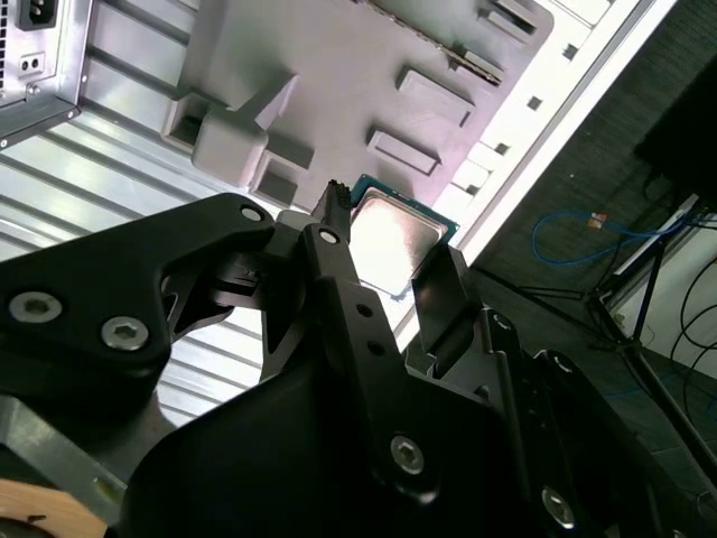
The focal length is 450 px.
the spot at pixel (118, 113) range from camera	13.6 inches
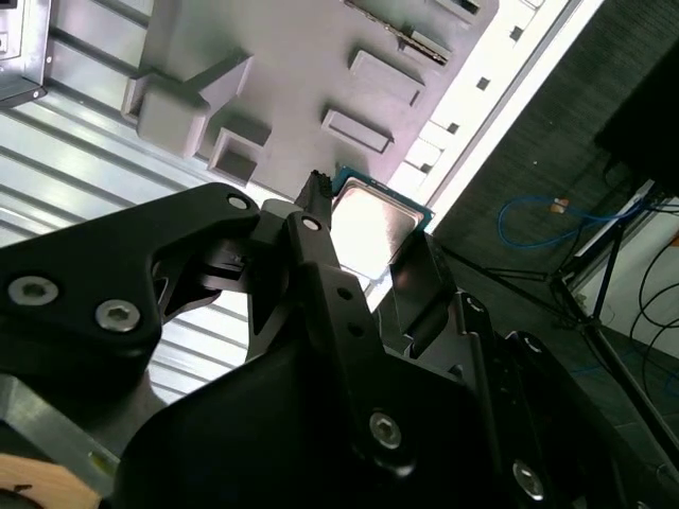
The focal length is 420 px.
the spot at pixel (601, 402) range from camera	71.7 inches
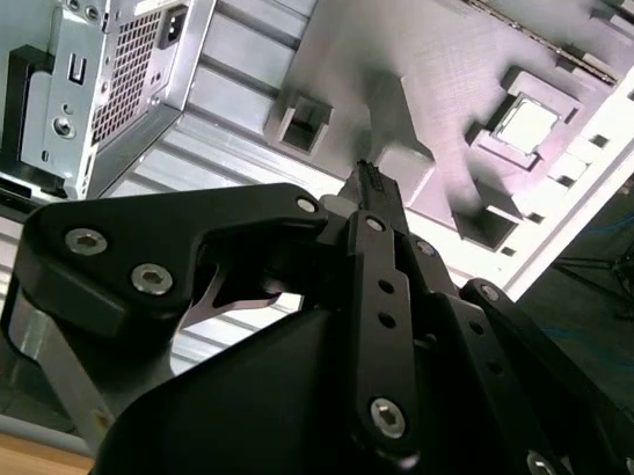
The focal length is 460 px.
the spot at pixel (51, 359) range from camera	3.1 inches
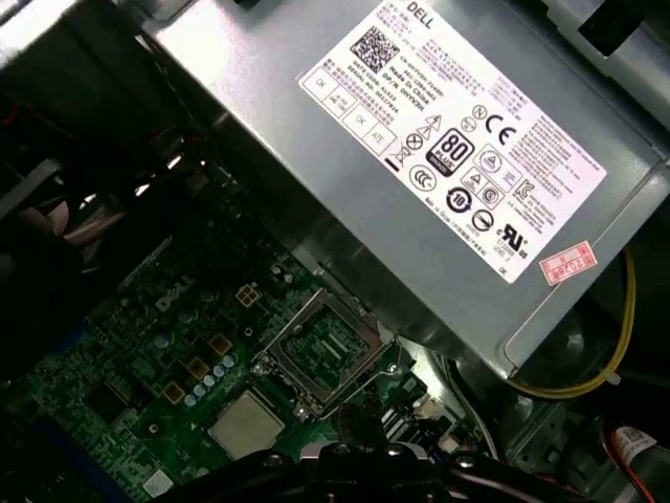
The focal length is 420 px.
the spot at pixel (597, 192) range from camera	4.4 inches
